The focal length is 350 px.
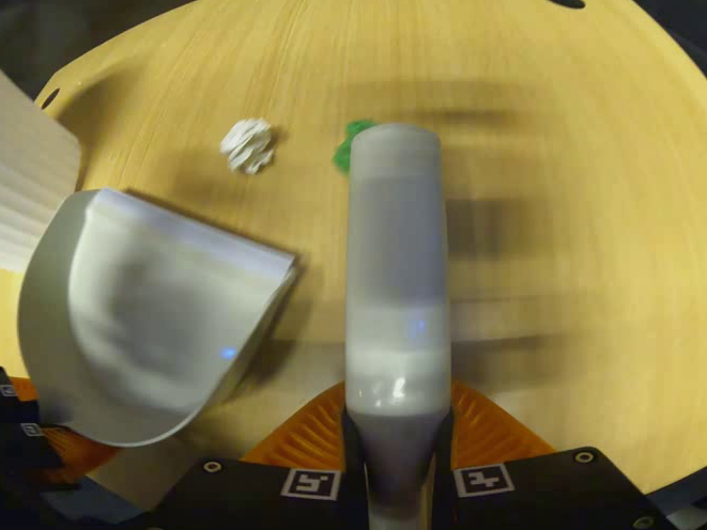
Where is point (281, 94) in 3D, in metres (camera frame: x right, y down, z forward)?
(-0.062, -0.156, 0.243)

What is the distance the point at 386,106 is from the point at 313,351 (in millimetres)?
198

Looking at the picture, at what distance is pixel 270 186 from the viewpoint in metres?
0.224

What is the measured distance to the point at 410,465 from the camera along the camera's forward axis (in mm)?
104

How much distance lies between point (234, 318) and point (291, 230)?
7.3 cm

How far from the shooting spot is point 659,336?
15.7cm

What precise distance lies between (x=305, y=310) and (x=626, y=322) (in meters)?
0.205

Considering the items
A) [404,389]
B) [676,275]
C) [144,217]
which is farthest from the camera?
[144,217]

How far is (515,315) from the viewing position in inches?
7.09

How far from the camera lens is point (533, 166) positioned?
198mm

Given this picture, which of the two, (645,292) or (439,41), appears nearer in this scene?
(645,292)

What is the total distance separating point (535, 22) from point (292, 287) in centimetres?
37.1

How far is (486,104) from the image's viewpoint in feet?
0.702

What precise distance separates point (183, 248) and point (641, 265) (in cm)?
31.4

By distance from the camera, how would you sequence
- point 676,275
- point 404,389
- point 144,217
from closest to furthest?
point 404,389
point 676,275
point 144,217

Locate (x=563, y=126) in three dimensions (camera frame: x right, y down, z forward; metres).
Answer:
(0.156, -0.115, 0.200)

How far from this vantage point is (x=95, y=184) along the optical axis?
258mm

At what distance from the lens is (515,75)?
0.216 meters

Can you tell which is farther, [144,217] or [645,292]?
[144,217]

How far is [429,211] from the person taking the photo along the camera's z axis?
0.365 feet

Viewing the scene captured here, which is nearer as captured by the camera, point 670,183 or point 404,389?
point 404,389

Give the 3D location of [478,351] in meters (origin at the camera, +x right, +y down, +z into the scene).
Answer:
(0.070, 0.057, 0.180)

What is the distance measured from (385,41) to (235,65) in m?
0.146
